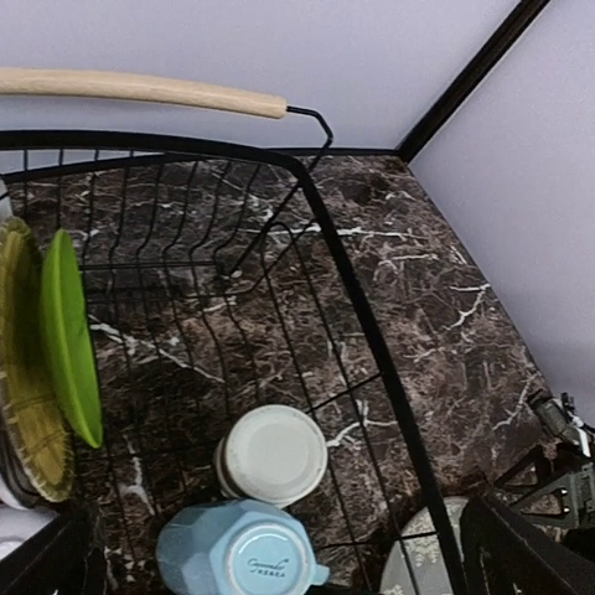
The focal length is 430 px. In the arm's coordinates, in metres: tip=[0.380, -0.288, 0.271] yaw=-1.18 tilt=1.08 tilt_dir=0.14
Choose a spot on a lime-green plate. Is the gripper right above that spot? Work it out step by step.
Lime-green plate: pixel (66, 331)
Spot straight below the gripper: (145, 539)
Error right in the image ≈ -0.073 m
Error up in the image ≈ 0.097 m
Image right, in the arm's axes = (cos(yaw), sin(yaw)) = (cos(-1.18), sin(-1.18)) = (0.381, -0.925)
Image up, in the arm's axes = (-sin(yaw), cos(yaw)) = (0.925, 0.381)
Move = error right × image right + error up × image up = -0.073 × (0.381, -0.925) + 0.097 × (0.925, 0.381) = (0.062, 0.104) m
New position = tip + move = (0.380, -0.288) + (0.062, 0.104) = (0.442, -0.184) m
Distance to move = √(0.062² + 0.104²) = 0.121 m
Lined up (within 0.02 m)? 0.121 ≥ 0.02, so no
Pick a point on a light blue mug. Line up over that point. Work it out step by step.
Light blue mug: pixel (233, 546)
Spot straight below the gripper: (145, 539)
Error right in the image ≈ 0.027 m
Error up in the image ≈ -0.003 m
Image right, in the arm's axes = (cos(yaw), sin(yaw)) = (cos(-1.18), sin(-1.18)) = (0.381, -0.925)
Image up, in the arm's axes = (-sin(yaw), cos(yaw)) = (0.925, 0.381)
Move = error right × image right + error up × image up = 0.027 × (0.381, -0.925) + (-0.003) × (0.925, 0.381) = (0.008, -0.026) m
New position = tip + move = (0.380, -0.288) + (0.008, -0.026) = (0.388, -0.314) m
Distance to move = √(0.008² + (-0.026)²) = 0.027 m
Lined up before the move (within 0.02 m)? 0.027 ≥ 0.02, so no
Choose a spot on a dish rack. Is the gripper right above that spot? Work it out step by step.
Dish rack: pixel (228, 309)
Spot straight below the gripper: (145, 539)
Error right in the image ≈ 0.058 m
Error up in the image ≈ 0.225 m
Image right, in the arm's axes = (cos(yaw), sin(yaw)) = (cos(-1.18), sin(-1.18)) = (0.381, -0.925)
Image up, in the arm's axes = (-sin(yaw), cos(yaw)) = (0.925, 0.381)
Move = error right × image right + error up × image up = 0.058 × (0.381, -0.925) + 0.225 × (0.925, 0.381) = (0.230, 0.032) m
New position = tip + move = (0.380, -0.288) + (0.230, 0.032) = (0.610, -0.256) m
Distance to move = √(0.230² + 0.032²) = 0.232 m
Lined up (within 0.02 m)? 0.232 ≥ 0.02, so no
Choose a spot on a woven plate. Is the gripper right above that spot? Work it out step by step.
Woven plate: pixel (39, 433)
Spot straight below the gripper: (145, 539)
Error right in the image ≈ -0.080 m
Error up in the image ≈ 0.046 m
Image right, in the arm's axes = (cos(yaw), sin(yaw)) = (cos(-1.18), sin(-1.18)) = (0.381, -0.925)
Image up, in the arm's axes = (-sin(yaw), cos(yaw)) = (0.925, 0.381)
Move = error right × image right + error up × image up = -0.080 × (0.381, -0.925) + 0.046 × (0.925, 0.381) = (0.012, 0.092) m
New position = tip + move = (0.380, -0.288) + (0.012, 0.092) = (0.392, -0.196) m
Distance to move = √(0.012² + 0.092²) = 0.093 m
Lined up (within 0.02 m)? 0.093 ≥ 0.02, so no
